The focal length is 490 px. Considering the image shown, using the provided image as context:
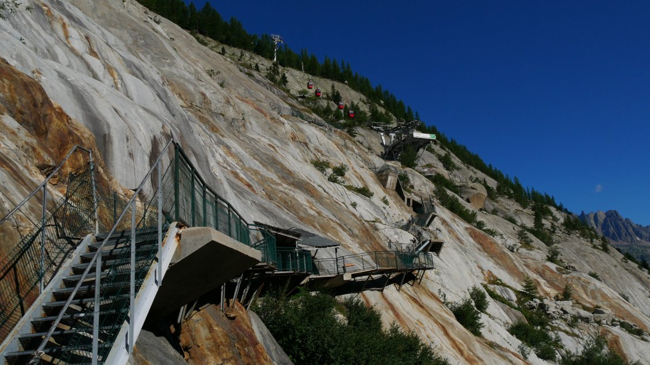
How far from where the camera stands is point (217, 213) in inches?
431

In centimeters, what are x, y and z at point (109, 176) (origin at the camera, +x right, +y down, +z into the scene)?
(-654, -19, 1497)

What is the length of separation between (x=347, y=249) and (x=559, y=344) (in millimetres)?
22319

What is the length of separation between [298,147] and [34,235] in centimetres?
3696

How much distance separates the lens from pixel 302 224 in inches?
1079

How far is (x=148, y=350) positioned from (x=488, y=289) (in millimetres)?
36726

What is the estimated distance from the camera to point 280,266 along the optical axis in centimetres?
1859

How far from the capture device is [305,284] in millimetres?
21797

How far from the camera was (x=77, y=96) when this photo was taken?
1647 cm

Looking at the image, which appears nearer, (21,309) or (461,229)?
(21,309)

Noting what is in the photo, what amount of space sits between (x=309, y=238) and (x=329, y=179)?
761 inches

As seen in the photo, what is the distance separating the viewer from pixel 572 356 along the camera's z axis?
1462 inches

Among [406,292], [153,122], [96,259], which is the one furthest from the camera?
[406,292]

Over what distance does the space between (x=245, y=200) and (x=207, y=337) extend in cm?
1315

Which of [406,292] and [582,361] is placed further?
[582,361]

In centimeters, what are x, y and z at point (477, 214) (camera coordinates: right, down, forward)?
(2161, 448, 6975)

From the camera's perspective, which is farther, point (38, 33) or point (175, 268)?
point (38, 33)

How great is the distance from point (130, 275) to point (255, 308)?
35.7 ft

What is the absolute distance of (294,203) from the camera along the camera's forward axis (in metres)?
30.3

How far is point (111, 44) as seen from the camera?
3095 cm

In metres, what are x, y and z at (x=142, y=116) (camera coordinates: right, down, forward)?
(-7.09, -2.55, 19.20)

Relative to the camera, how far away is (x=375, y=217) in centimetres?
3884

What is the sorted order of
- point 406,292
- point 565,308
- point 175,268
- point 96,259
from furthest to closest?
point 565,308 > point 406,292 > point 175,268 > point 96,259
